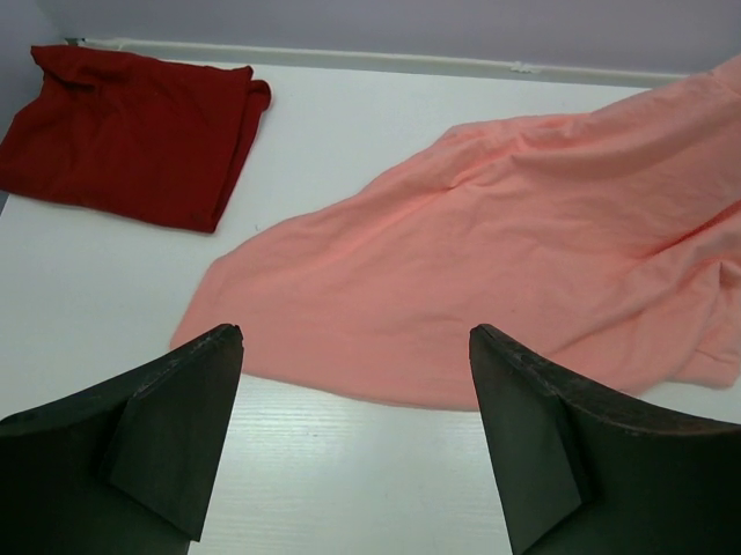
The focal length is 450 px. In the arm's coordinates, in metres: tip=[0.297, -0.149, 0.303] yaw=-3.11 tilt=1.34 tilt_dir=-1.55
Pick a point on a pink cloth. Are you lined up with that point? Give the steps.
Pink cloth: pixel (582, 231)
Going straight down, the gripper lands at: (350, 440)
Offset right in the image ≈ 0.255 m
Offset up in the image ≈ 0.219 m
Image right, in the arm's axes = (cos(yaw), sin(yaw)) = (cos(-3.11), sin(-3.11)) = (-1.000, -0.032)
Image up, in the arm's axes = (-sin(yaw), cos(yaw)) = (0.032, -1.000)
Move = offset right · image right + offset up · image up = 0.255 · (-1.000, -0.032) + 0.219 · (0.032, -1.000) = (-0.248, -0.227) m
Target = tip + move = (0.297, -0.149) + (-0.248, -0.227) = (0.049, -0.376) m
Length of the move = √((-0.248)² + (-0.227)²) = 0.336 m
Lined up (within 0.02 m)? 0.336 ≥ 0.02, so no
